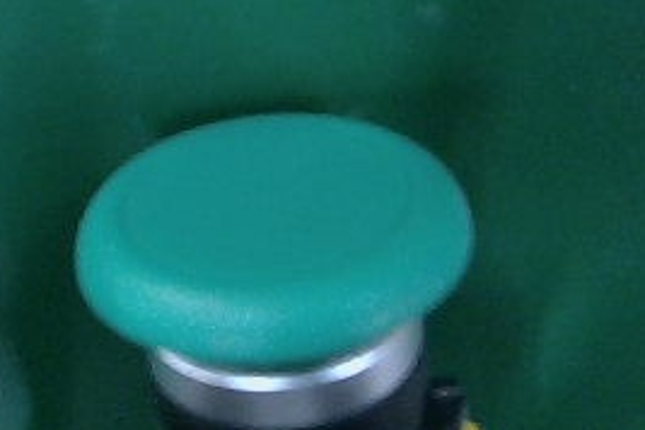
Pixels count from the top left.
the green button how wide
Tell me briefly. Approximately 4.0 cm.
